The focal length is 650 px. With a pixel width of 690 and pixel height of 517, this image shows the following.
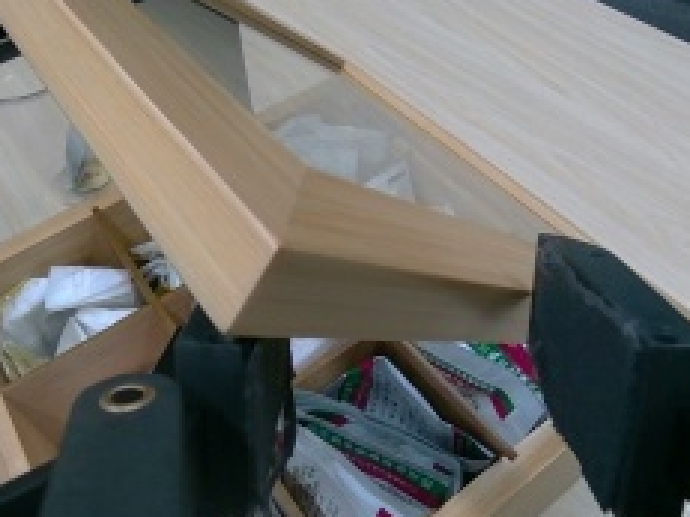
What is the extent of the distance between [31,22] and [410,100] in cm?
38.3

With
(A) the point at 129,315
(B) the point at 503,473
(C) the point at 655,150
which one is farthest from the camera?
(C) the point at 655,150

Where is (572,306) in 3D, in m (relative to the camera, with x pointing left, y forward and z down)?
(-0.029, 0.083, 0.006)

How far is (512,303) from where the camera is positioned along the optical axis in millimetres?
109

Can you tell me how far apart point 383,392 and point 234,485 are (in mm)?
173

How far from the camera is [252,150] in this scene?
0.284ft

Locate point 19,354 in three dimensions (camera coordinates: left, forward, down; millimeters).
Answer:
(146, 294, 43)

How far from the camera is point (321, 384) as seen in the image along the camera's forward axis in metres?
0.249

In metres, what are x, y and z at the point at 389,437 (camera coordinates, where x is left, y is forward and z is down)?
(-0.016, 0.228, 0.063)

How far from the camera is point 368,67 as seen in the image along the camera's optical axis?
49.4cm

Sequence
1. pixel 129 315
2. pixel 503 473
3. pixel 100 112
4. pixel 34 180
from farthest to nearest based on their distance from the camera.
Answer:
pixel 34 180 → pixel 129 315 → pixel 503 473 → pixel 100 112

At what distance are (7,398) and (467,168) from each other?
0.721 feet

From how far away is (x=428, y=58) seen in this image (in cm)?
49.6

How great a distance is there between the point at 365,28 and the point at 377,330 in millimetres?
484

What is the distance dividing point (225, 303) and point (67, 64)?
0.051 m

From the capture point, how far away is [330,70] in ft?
1.141

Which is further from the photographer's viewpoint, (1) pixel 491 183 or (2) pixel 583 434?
(1) pixel 491 183

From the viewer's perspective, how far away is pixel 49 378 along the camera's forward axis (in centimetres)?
26.6

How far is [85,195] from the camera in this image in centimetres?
42.8

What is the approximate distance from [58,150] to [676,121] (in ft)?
1.357

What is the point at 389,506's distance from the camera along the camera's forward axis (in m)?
0.219

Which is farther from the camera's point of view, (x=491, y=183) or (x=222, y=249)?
(x=491, y=183)

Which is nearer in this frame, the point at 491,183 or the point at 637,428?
the point at 637,428
